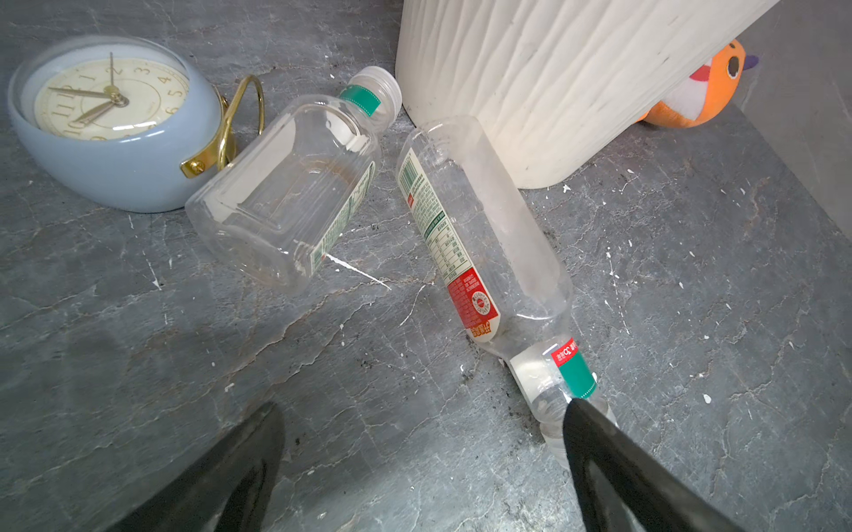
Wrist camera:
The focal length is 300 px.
Please tell me how far I should go up or down in the gripper frame to center on the long bottle at (483,240).
=> Around 0.7 inches up, I think.
Camera frame question: should the TCP go up or down to point at the squat bottle at (286,193)?
=> Direction: up.
Up or down, and how much, to bring the fingers in line with the blue clock at (110,125) in the wrist camera picture?
=> Shift 2.9 inches up to line up.
How far ahead of the fingertips, along the approach axis, is the long bottle at (483,240)?
=> About 3.7 inches along the axis.
